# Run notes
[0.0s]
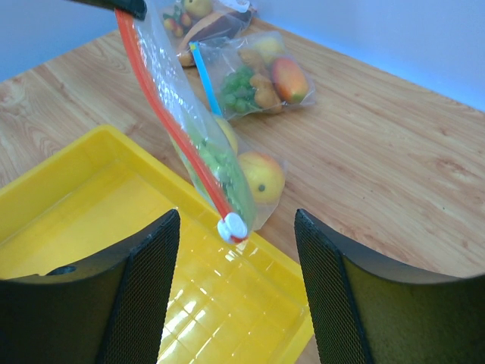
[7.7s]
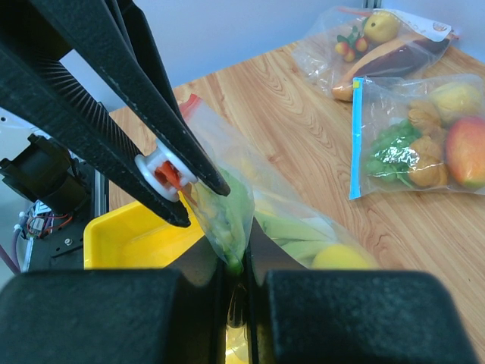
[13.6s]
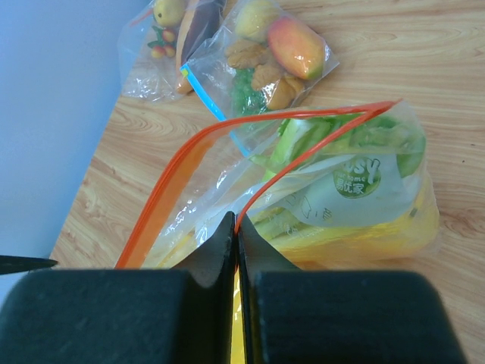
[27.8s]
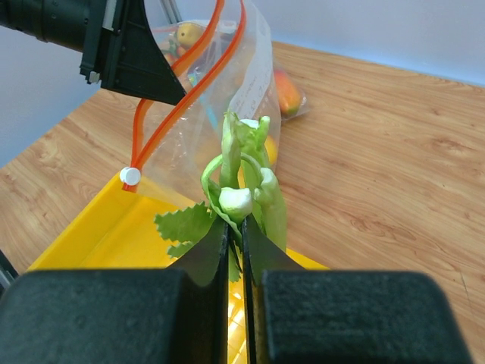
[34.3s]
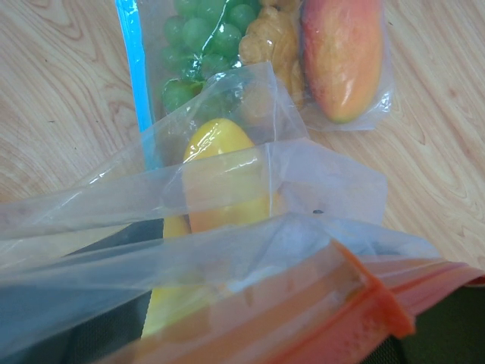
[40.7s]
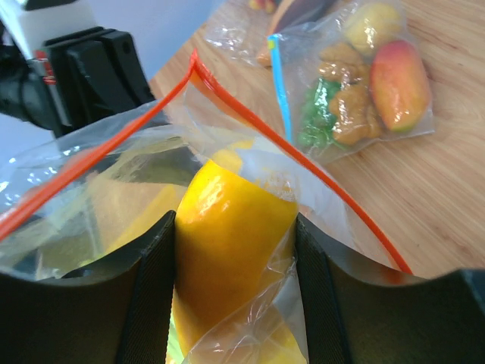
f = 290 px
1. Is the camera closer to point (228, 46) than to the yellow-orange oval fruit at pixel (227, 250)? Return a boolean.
False
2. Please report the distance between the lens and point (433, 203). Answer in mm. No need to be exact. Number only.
303
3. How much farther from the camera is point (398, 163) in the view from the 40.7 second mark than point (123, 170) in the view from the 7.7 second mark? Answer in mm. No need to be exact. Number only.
266
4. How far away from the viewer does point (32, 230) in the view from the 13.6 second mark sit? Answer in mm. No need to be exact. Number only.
674
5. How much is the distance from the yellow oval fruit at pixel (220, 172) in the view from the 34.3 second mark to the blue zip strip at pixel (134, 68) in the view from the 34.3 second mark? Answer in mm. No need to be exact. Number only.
92
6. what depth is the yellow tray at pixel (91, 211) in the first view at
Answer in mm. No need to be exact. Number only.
395
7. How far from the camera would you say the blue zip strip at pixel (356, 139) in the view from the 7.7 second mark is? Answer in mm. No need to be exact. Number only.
432
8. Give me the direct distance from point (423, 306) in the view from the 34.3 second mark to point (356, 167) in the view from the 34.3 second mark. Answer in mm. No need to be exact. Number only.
189
